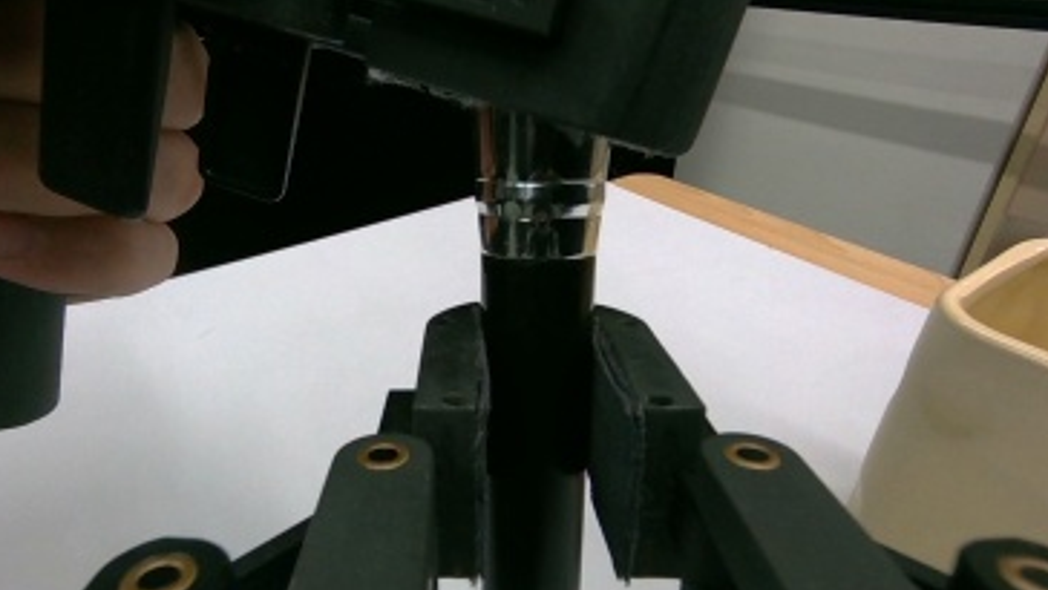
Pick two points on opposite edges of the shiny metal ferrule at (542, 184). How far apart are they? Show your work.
Real size ≈ 1.5 cm
Edge pixels: (479, 182), (603, 186)
Size in the image = √((603 − 479)² + (186 − 182)²) = 124 px
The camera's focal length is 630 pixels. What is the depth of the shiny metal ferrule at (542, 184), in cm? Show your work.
Distance from the camera = focal length × real size ÷ size in the image = 630 × 1.5 ÷ 124 = 7.6 cm
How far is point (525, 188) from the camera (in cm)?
7.4
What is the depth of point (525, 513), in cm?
8.7
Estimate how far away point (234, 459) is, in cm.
26.9
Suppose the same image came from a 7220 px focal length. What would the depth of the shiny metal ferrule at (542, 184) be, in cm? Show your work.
Distance from the camera = focal length × real size ÷ size in the image = 7220 × 1.5 ÷ 124 = 87.3 cm
